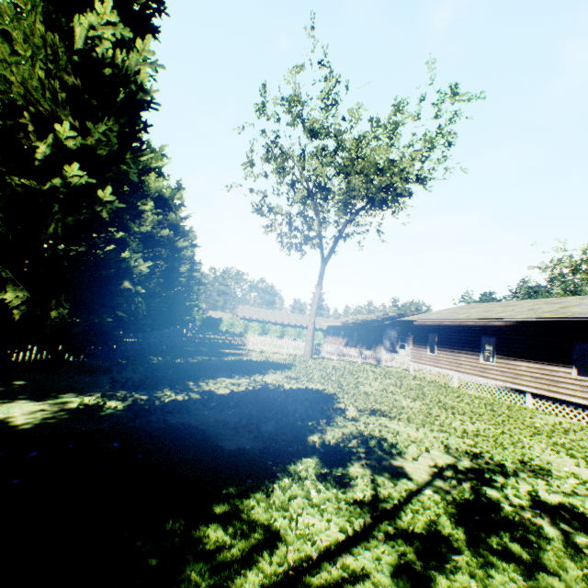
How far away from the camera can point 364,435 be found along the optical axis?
22.9 ft

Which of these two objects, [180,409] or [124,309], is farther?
[124,309]

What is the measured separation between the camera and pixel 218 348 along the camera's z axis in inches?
911

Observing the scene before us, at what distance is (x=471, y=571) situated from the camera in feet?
9.78

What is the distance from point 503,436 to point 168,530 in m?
9.69

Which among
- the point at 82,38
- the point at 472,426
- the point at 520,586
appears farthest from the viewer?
the point at 472,426

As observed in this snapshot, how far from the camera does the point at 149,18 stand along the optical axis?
8.75 metres

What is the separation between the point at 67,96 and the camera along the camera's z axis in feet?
22.8

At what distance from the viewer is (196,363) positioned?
14.1 metres

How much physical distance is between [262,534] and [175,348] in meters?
17.1

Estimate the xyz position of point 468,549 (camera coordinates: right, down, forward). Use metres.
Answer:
(2.02, 2.97, 3.41)

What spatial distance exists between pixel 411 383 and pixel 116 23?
799 inches

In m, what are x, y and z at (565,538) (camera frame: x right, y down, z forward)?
(3.70, 3.34, 4.01)

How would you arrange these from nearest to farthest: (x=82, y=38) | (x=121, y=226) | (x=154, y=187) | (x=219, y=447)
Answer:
(x=219, y=447) → (x=82, y=38) → (x=121, y=226) → (x=154, y=187)

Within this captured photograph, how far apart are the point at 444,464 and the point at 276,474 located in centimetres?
377

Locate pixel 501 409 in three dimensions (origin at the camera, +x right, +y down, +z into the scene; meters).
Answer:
(9.20, 5.12, 13.06)

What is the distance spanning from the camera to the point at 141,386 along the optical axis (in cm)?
847

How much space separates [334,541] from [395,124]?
25.5 m

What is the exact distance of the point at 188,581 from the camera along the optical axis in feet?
7.96

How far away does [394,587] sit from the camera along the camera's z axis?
8.91 feet

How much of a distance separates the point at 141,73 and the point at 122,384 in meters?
8.76

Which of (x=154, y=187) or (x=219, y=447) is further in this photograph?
(x=154, y=187)

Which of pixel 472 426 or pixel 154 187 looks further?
pixel 154 187
